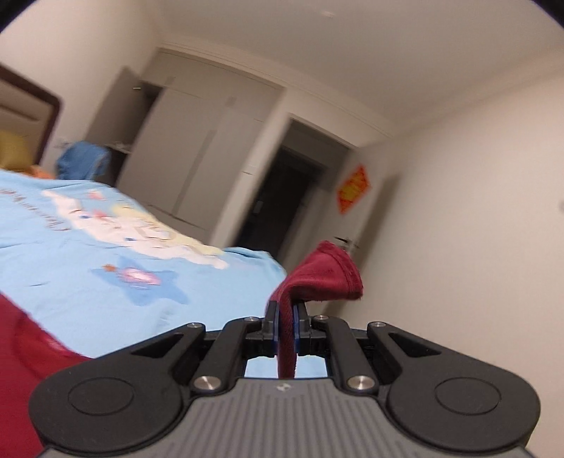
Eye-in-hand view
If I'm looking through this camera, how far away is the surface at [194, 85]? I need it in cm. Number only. 238.1
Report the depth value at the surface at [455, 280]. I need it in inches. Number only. 49.1
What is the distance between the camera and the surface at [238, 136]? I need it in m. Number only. 2.532
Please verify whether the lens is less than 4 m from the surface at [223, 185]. yep
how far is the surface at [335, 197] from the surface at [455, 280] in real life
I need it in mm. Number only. 1551
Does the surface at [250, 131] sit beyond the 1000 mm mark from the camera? yep
